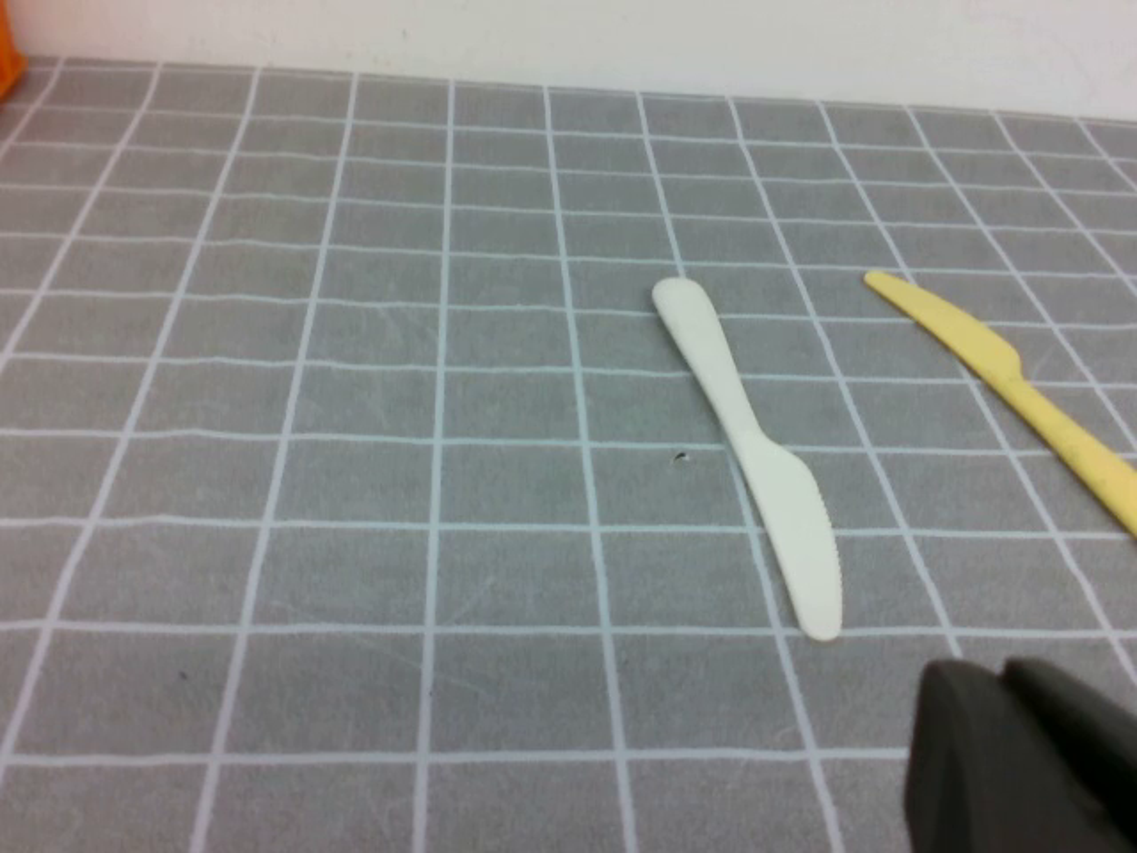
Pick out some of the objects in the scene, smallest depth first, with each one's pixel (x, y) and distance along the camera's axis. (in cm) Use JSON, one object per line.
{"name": "white plastic knife", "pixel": [786, 493], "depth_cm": 34.9}
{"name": "yellow plastic knife", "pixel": [986, 352], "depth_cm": 41.3}

